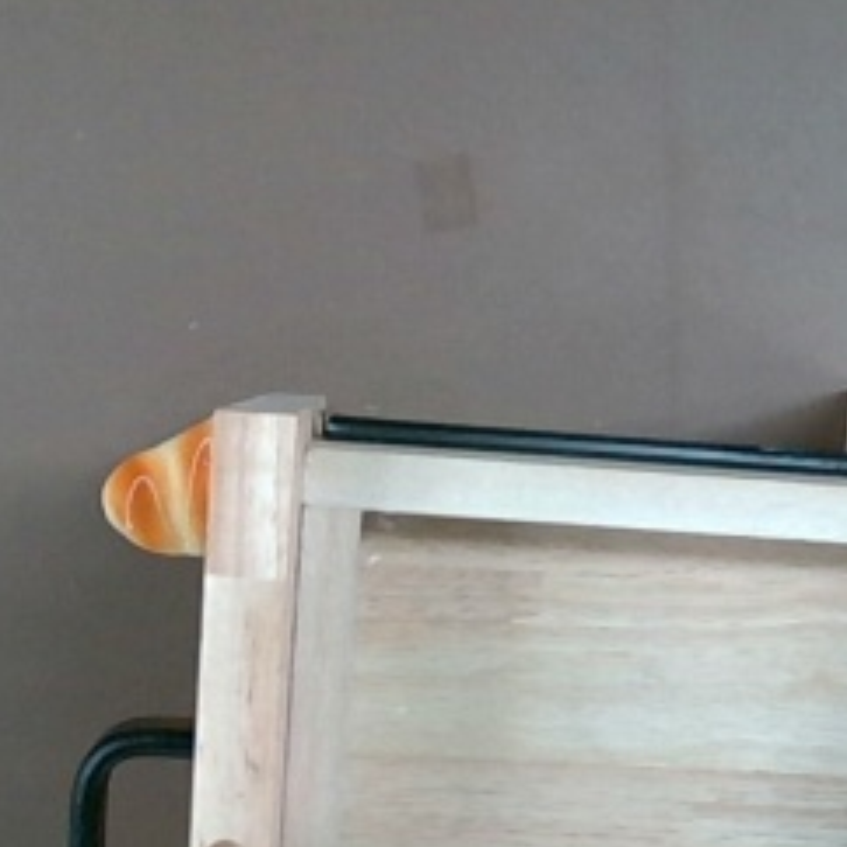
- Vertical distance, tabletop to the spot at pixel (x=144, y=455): 0.024 meters
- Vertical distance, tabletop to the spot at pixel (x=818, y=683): 0.209 meters
